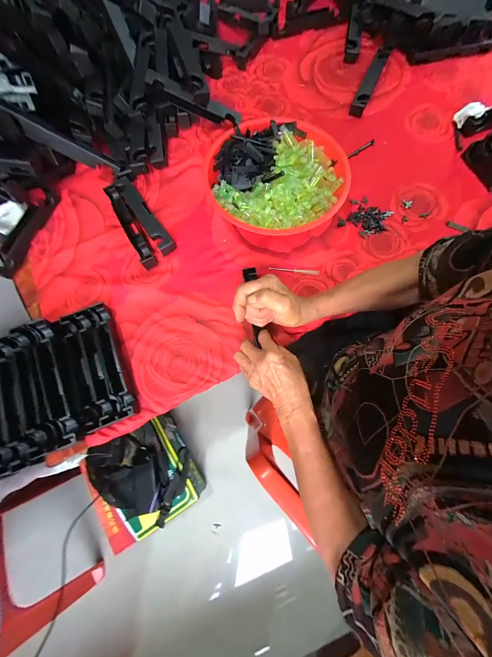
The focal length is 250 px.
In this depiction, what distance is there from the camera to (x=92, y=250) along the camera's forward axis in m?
0.48

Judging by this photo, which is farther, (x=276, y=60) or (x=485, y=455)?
(x=276, y=60)

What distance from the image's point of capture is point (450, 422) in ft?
0.60

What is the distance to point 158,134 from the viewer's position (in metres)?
0.53

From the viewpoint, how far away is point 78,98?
0.51m

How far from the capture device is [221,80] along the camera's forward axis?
61.7 centimetres

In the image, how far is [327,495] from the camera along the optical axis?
282mm

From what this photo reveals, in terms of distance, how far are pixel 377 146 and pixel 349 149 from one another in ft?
0.21

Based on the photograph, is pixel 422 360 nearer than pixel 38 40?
Yes

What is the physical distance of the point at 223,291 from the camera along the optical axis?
44.9 cm

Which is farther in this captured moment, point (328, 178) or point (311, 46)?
point (311, 46)

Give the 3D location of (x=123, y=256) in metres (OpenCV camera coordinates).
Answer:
(-0.237, -0.138, 0.478)

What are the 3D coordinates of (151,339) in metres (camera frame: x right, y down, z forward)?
(-0.163, 0.019, 0.424)

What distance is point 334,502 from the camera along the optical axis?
0.914 ft

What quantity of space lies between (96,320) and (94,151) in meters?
0.35

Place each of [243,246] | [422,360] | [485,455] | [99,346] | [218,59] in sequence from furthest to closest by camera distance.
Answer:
1. [218,59]
2. [243,246]
3. [99,346]
4. [422,360]
5. [485,455]

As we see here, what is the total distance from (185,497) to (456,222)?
37.63 inches

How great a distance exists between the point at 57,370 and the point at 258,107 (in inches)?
27.64

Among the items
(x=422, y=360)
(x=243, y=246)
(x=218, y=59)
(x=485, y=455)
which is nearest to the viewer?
(x=485, y=455)

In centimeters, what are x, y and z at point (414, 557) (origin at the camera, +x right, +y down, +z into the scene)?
(11.7, 15.8, 17.2)

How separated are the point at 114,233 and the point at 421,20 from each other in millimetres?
815

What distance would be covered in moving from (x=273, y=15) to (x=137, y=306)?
0.87 m

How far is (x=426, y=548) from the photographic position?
17.1 cm
